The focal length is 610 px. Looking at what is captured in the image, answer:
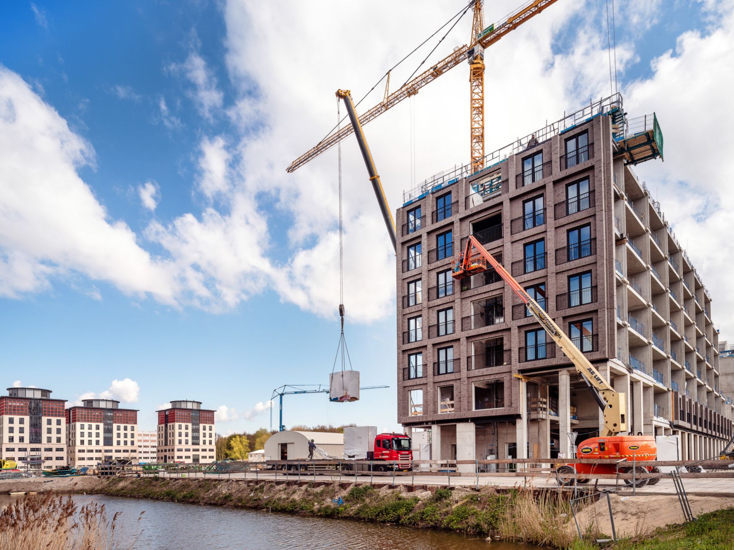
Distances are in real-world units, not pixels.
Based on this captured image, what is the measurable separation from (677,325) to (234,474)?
44384 mm

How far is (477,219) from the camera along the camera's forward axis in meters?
50.5

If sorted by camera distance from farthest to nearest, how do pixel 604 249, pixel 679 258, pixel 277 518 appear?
pixel 679 258 → pixel 604 249 → pixel 277 518

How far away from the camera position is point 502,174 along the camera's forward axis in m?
48.9

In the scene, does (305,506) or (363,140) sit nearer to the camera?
(305,506)

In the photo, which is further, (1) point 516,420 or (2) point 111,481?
(2) point 111,481

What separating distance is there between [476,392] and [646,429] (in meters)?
13.3

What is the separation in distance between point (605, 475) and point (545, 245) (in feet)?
92.5

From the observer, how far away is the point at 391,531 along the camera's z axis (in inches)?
945

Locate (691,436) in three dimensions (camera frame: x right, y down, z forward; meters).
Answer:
(32.52, 16.18, 60.34)

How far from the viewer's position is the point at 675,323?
6029 centimetres

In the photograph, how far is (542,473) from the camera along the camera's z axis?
86.8 ft

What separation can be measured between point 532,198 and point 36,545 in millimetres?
40171

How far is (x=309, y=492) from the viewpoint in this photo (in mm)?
32697

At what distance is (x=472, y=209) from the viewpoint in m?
50.5

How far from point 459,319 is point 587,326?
11.2 metres

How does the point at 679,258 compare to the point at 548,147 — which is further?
the point at 679,258

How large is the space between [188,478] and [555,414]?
2900 cm

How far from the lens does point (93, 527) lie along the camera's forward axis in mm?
19460

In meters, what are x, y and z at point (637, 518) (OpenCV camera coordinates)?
(7.96, 7.16, 17.75)

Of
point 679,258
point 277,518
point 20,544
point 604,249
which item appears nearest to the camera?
point 20,544

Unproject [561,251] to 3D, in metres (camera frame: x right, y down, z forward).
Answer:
(14.13, -1.70, 43.89)

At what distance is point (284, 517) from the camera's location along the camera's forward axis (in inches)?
1184
